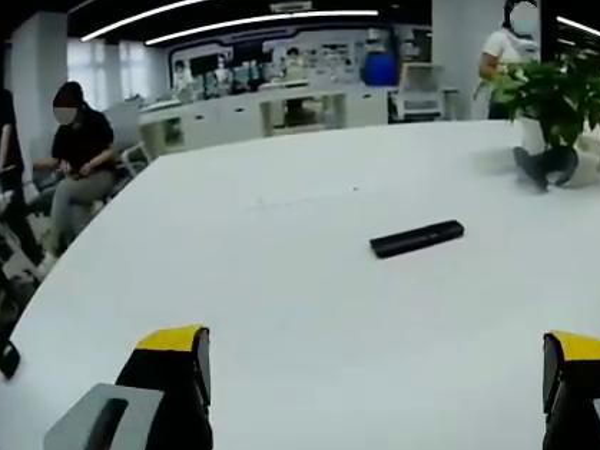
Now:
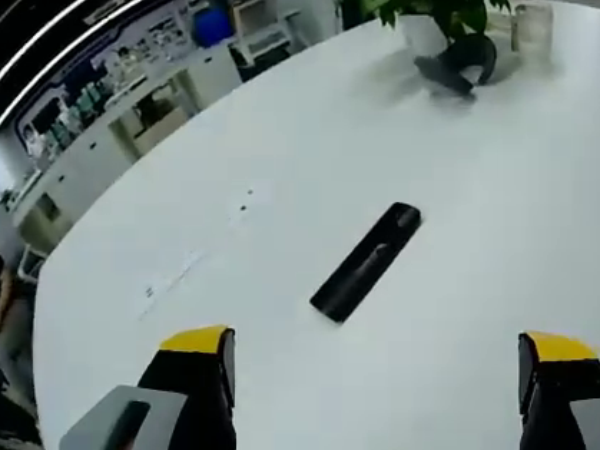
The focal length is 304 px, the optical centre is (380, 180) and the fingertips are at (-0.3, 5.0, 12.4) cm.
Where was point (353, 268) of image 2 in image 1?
[405, 238]
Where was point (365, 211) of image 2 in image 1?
[432, 219]
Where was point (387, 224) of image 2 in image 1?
[441, 226]
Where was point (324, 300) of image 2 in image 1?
[379, 243]
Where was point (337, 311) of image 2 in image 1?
[384, 252]
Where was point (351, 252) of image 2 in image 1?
[409, 231]
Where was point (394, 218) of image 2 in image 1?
[447, 227]
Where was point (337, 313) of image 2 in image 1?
[384, 253]
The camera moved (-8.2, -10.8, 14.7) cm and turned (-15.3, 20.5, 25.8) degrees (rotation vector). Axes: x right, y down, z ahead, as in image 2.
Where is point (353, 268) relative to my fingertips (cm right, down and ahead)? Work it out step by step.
Match in image 1: (405, 238)
Lens distortion: small
Corrected for the turn = (405, 238) rotated by (15.3, -20.5, -25.8) degrees = (303, 166)
Parallax in y = 166 - 268 = -102 px
Pixels from centre = 166 - 180 = -14 px
Depth = (focal length * move down - pixels from centre * move ahead) / parallax = (304 * (-10.8) - (-14) * 14.7) / (-102) = (-3283.2 - (-205.8)) / (-102) = -3077.4 / (-102) = 30.2 cm
Right of the camera ~ -2.8 cm
Down from the camera ~ 9.0 cm
From the fingertips = (right, down, depth) - fingertips = (-2.8, 9.0, 30.2) - (-0.3, 5.0, 12.4) = (-2.5, 4.0, 17.8) cm
Would closing now pinch that exact spot? no
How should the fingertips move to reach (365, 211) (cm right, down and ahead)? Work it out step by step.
Match in image 1: (432, 219)
Lens distortion: small
Corrected for the turn = (432, 219) rotated by (15.3, -20.5, -25.8) degrees = (319, 137)
Parallax in y = 137 - 211 = -74 px
Pixels from centre = 137 - 180 = -43 px
Depth = (focal length * move down - pixels from centre * move ahead) / parallax = (304 * (-10.8) - (-43) * 14.7) / (-74) = (-3283.2 - (-632.1)) / (-74) = -2651.1 / (-74) = 35.8 cm
Right of the camera = (x - centre x) * depth / focal length = (365 - 380) * 35.8 / 304 = -1.8 cm
Down from the camera = (y - centre y) * depth / focal length = (211 - 180) * 35.8 / 304 = 3.7 cm
From the fingertips = (right, down, depth) - fingertips = (-1.8, 3.7, 35.8) - (-0.3, 5.0, 12.4) = (-1.5, -1.3, 23.4) cm
Would closing now pinch that exact spot? no
